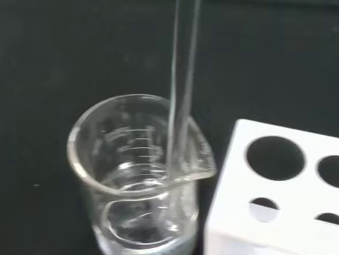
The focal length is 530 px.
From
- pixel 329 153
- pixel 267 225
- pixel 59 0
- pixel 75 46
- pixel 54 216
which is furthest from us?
pixel 59 0

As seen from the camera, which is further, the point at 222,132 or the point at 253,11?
the point at 253,11

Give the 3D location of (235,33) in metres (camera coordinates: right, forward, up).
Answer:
(0.057, 0.472, 0.082)

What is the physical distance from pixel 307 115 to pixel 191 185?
0.525 ft

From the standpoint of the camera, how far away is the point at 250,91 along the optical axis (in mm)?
427

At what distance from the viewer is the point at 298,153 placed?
0.963 ft

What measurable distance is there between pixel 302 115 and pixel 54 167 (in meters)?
0.189

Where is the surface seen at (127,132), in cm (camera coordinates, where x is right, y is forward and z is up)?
(-2.5, 31.7, -0.3)

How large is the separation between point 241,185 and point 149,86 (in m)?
0.179

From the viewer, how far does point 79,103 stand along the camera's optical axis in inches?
16.58

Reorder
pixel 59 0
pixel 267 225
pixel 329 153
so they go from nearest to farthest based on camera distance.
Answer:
pixel 267 225, pixel 329 153, pixel 59 0

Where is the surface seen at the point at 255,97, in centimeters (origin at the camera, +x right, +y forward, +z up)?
(6.7, 42.3, 2.3)

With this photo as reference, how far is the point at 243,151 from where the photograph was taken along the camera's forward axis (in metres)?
0.287

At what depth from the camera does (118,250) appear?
0.306 metres

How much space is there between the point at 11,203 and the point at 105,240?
9.1 cm

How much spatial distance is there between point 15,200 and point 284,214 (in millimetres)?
190

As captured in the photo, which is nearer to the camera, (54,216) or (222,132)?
(54,216)

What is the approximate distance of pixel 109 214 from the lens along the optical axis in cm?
27.8

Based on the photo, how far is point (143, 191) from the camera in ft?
0.848

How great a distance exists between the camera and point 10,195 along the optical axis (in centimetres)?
36.4

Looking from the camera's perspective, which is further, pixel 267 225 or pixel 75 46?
pixel 75 46

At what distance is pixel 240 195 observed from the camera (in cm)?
26.9

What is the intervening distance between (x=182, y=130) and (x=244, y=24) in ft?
0.720
